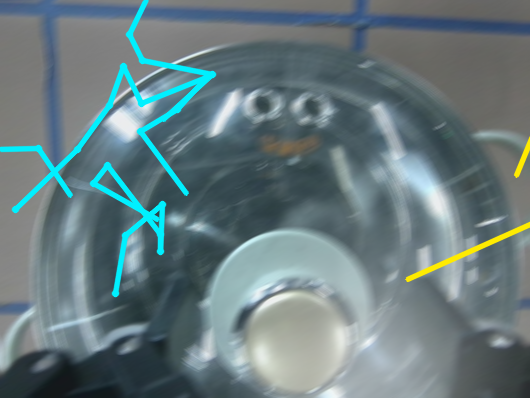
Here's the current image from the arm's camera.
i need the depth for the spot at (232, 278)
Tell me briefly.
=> Depth: 6.2 inches.
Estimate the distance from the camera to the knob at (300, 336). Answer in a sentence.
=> It's 5.4 inches away.
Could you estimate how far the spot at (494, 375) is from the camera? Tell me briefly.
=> 3.5 inches from the camera.
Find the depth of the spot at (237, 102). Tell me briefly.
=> Roughly 6.2 inches from the viewpoint.
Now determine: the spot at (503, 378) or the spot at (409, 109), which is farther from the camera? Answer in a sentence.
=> My answer is the spot at (409, 109).
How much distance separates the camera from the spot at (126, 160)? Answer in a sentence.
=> It's roughly 7.4 inches from the lens.
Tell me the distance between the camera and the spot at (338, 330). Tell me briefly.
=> Maybe 5.4 inches.
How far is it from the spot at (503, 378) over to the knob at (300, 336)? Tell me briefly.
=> 2.5 inches or so.
